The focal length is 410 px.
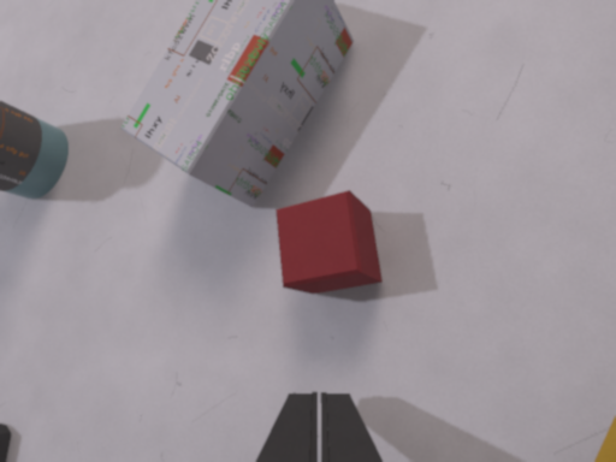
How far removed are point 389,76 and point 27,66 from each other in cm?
24.3

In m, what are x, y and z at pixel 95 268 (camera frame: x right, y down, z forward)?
(-0.102, 0.018, 0.198)

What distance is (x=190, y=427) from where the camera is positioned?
0.515ft

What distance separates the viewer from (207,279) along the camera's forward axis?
0.555 ft

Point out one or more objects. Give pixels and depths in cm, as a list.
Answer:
- box (238, 88): 13.2 cm
- cube (327, 244): 12.3 cm

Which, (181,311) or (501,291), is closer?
(501,291)

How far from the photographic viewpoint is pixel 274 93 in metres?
0.145

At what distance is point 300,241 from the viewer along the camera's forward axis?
0.127 metres

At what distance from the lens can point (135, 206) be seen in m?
0.196

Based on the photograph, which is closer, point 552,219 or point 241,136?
point 552,219

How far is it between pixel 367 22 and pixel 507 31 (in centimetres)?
5.3

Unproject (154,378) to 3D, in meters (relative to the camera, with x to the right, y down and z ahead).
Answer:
(-0.063, 0.060, 0.169)

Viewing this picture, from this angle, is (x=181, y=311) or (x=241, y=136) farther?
(x=181, y=311)

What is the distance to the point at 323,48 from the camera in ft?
0.502

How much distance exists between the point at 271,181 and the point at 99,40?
157mm

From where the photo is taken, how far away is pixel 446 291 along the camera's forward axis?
0.130 meters

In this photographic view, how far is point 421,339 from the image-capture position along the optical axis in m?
0.130

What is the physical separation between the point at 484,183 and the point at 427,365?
0.198ft
